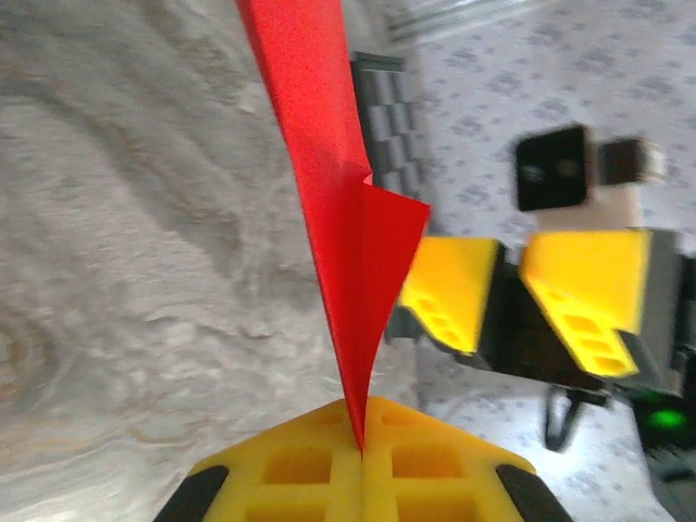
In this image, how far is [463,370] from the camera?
708mm

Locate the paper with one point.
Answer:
(348, 250)

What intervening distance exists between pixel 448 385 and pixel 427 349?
6.8cm

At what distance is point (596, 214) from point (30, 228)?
27.0 centimetres

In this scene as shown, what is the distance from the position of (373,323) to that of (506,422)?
0.70 m

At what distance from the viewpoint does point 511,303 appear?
21.8 centimetres

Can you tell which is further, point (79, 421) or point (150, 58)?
point (150, 58)

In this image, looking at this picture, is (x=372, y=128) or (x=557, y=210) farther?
(x=372, y=128)

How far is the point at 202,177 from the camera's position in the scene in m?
0.30

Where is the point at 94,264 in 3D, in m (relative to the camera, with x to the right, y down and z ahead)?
(-0.138, 0.002, 0.225)

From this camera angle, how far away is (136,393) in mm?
242

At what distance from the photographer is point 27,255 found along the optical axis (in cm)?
19.7

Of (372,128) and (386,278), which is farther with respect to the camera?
(372,128)

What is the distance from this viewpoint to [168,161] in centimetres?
27.4

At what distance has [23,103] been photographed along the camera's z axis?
20.1cm

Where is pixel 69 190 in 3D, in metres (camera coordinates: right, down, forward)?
(-0.146, -0.036, 0.216)

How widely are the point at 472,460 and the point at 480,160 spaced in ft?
2.26

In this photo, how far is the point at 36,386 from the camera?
19.7 centimetres
